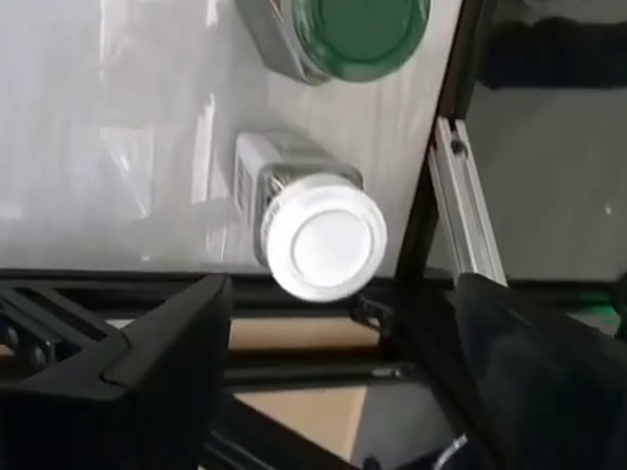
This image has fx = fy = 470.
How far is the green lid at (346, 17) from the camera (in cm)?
14.8
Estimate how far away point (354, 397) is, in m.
0.323
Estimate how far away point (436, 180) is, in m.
0.278
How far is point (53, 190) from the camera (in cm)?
23.9
